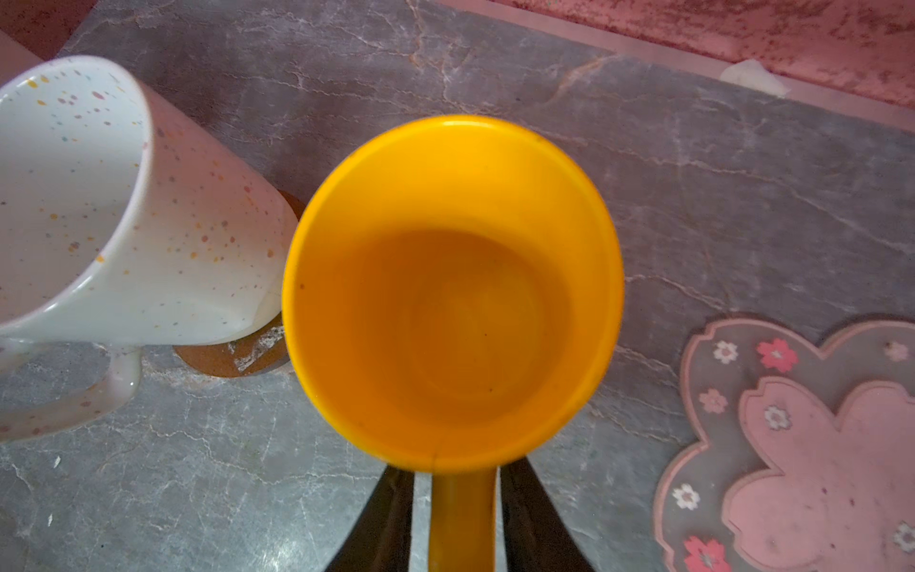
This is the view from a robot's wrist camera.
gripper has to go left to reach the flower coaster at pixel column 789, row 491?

No

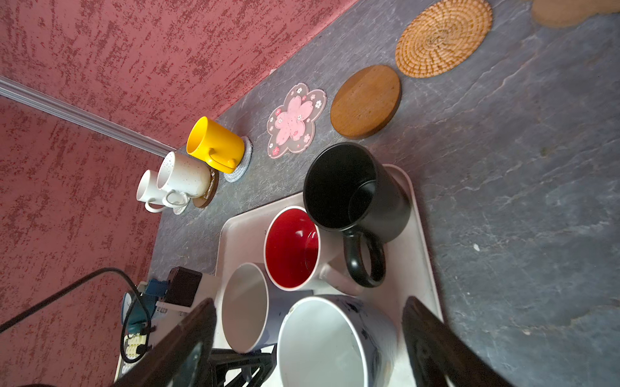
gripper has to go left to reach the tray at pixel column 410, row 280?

No

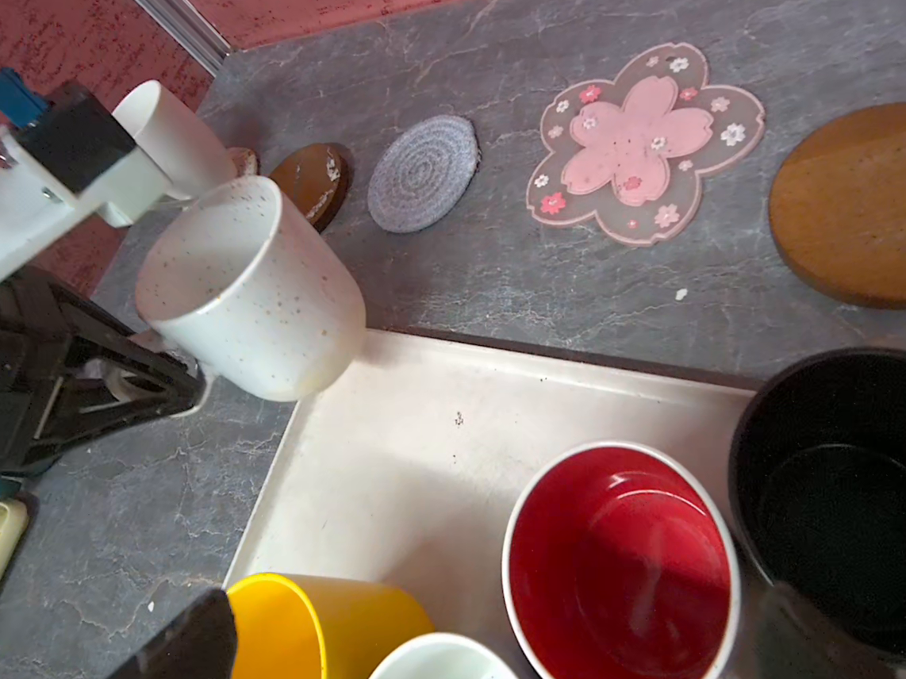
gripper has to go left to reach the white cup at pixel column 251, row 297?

Yes

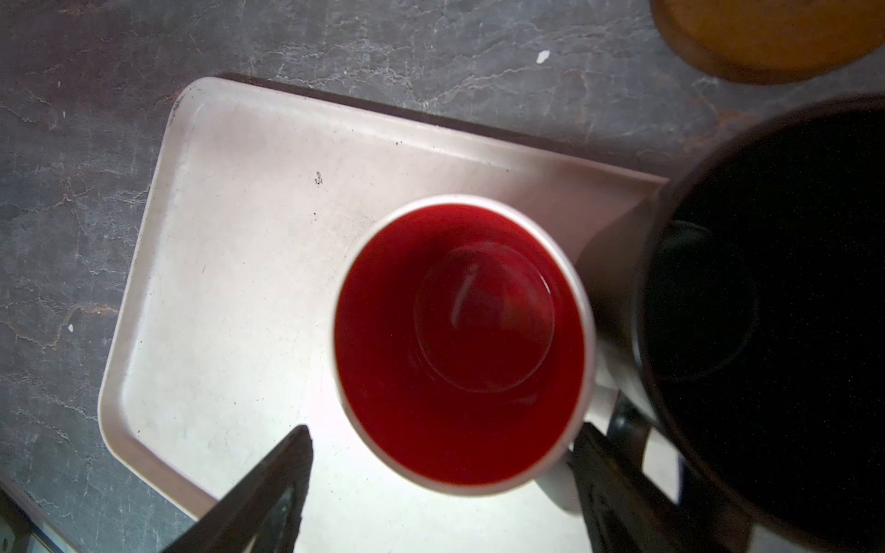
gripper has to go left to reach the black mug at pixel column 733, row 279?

No

